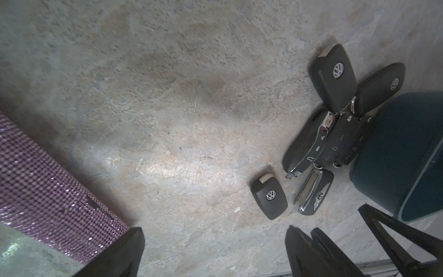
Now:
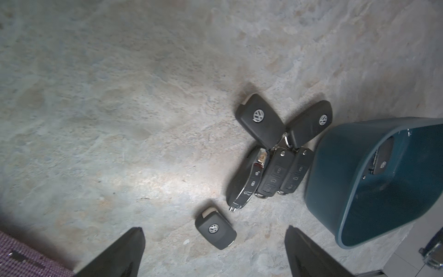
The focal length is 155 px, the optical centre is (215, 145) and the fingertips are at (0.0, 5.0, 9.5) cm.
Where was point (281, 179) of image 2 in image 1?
[341, 147]
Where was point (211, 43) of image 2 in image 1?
out of view
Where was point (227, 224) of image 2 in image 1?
[283, 193]
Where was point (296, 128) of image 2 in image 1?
[365, 92]
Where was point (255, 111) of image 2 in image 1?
[335, 64]
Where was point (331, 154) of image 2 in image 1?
[397, 123]
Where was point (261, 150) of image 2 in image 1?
[329, 113]
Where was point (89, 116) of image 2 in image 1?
[170, 53]
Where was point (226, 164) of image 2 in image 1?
[288, 128]
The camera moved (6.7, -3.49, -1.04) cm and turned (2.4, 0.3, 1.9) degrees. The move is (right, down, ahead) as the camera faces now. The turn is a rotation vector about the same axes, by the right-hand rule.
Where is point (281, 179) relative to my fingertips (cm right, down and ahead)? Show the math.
Same point in image 1: (341, 147)
Lens distortion: small
Without the rotation = (341, 147) rotated by (-2.4, -0.3, -1.9) degrees = (340, 149)
Parallax in x = 340 − 281 = 59 px
Pixels from centre = 340 − 215 = 125 px
Depth = (focal length × move right − pixels from centre × move ahead) / parallax = (155 × 6.7 − 125 × (-1.04)) / 59 = (1038.5 − (-130)) / 59 = 1168.5 / 59 = 19.8 cm
Right of the camera ≈ 8.4 cm
Down from the camera ≈ 4.1 cm
Offset = (right, down, depth) − fingertips = (8.4, 4.1, 19.8) − (0.0, 5.0, 9.5) = (8.4, -0.9, 10.3) cm
Between the fingers? no
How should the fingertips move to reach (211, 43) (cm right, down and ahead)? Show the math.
Same point in image 1: out of view, so can't triangulate
Estimated depth ≈ 13.8 cm
Right of the camera ≈ -0.3 cm
Down from the camera ≈ -8.5 cm
Offset = (right, down, depth) − fingertips = (-0.3, -8.5, 13.8) − (0.0, 5.0, 9.5) = (-0.3, -13.5, 4.3) cm
Between the fingers? no
